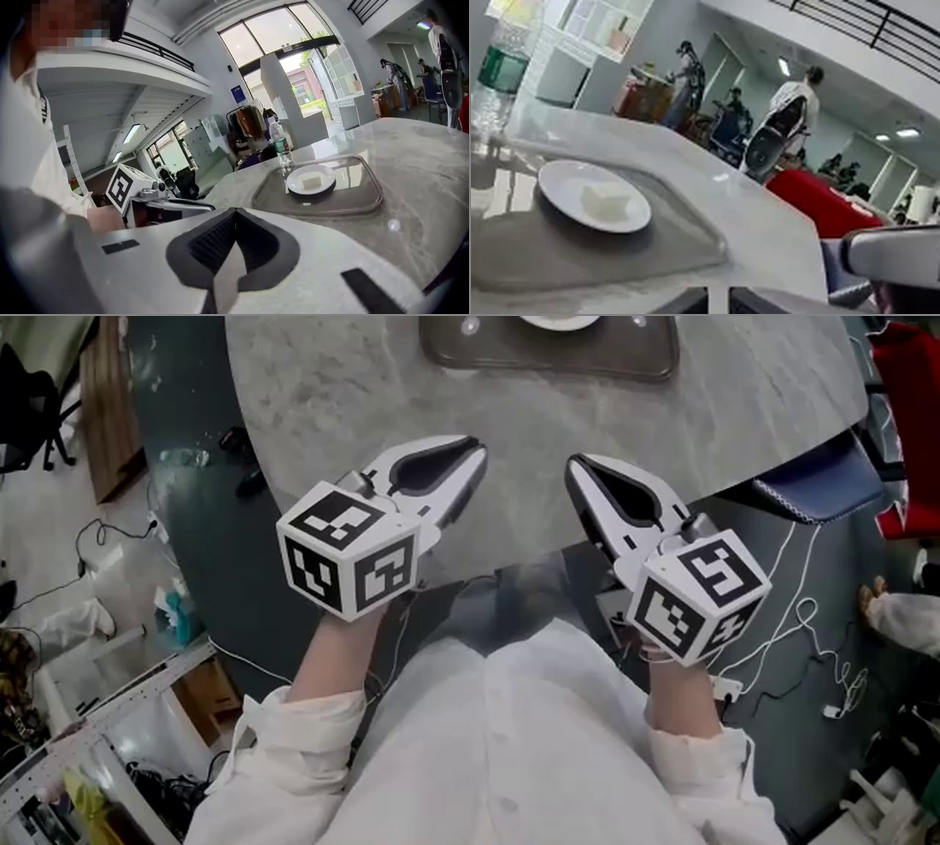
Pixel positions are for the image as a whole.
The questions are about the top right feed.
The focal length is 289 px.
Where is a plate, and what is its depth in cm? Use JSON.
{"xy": [568, 190], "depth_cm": 34.2}
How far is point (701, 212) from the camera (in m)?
0.527
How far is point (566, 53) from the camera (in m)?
2.696
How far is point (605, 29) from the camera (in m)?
3.172
